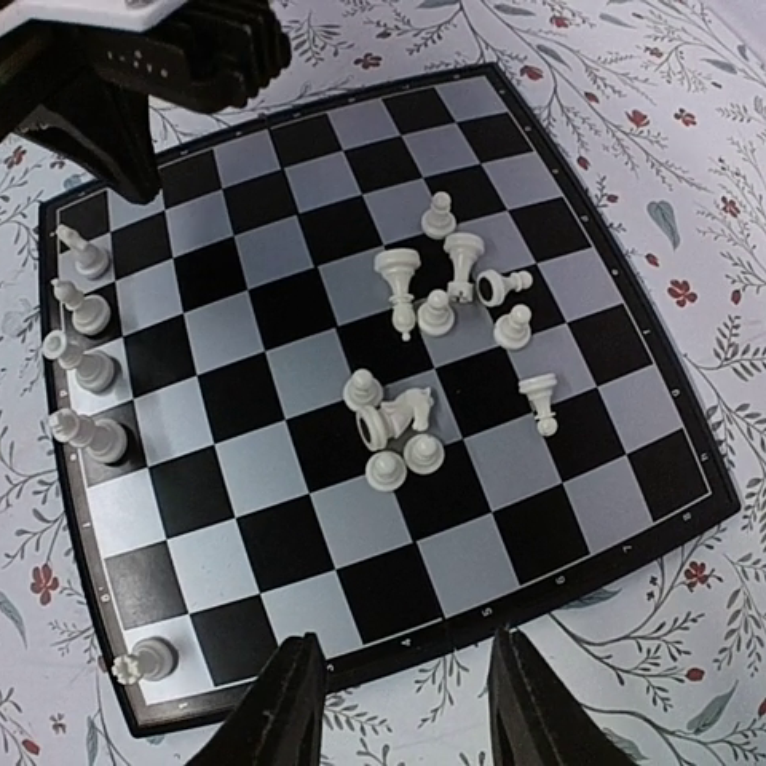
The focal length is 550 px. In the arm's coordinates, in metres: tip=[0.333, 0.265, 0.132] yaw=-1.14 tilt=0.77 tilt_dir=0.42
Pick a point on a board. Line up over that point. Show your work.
Board: at (283, 543)
Going straight down, the gripper lands at: (399, 608)
Gap right in the picture ≈ -0.045 m
Gap up in the picture ≈ 0.025 m
Picture right, in the arm's axes = (cos(yaw), sin(yaw)) = (cos(-1.14), sin(-1.14)) = (0.418, -0.909)
Picture up, in the arm's axes = (-sin(yaw), cos(yaw)) = (0.909, 0.418)
Move = gap right · picture right + gap up · picture up = -0.045 · (0.418, -0.909) + 0.025 · (0.909, 0.418) = (0.004, 0.051) m
Goal = tip + move = (0.333, 0.265) + (0.004, 0.051) = (0.337, 0.316) m
Distance to move = √(0.004² + 0.051²) = 0.051 m
Lined up before moving (within 0.02 m)? 0.051 ≥ 0.02, so no
